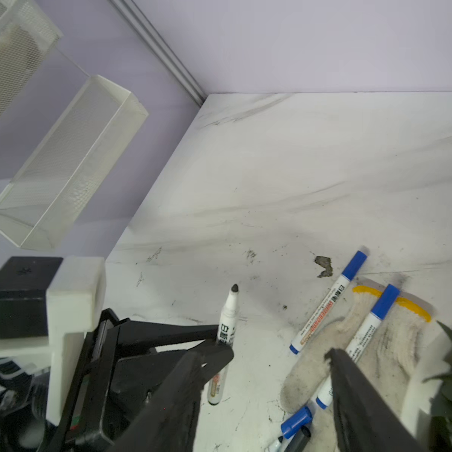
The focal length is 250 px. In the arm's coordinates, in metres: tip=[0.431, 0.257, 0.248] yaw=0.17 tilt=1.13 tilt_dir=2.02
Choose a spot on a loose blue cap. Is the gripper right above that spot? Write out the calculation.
Loose blue cap: pixel (295, 423)
Spot straight below the gripper: (370, 385)
Gap right in the picture ≈ -0.080 m
Gap up in the picture ≈ -0.030 m
Picture right, in the arm's axes = (cos(yaw), sin(yaw)) = (cos(0.17), sin(0.17)) = (0.986, 0.169)
Picture up, in the arm's axes = (-sin(yaw), cos(yaw)) = (-0.169, 0.986)
Move = gap right × picture right + gap up × picture up = -0.080 × (0.986, 0.169) + (-0.030) × (-0.169, 0.986) = (-0.074, -0.043) m
Target = tip + move = (0.431, 0.257) + (-0.074, -0.043) = (0.357, 0.214) m
Length of the move = √((-0.074)² + (-0.043)²) = 0.086 m
Lined up (within 0.02 m)? 0.086 ≥ 0.02, so no
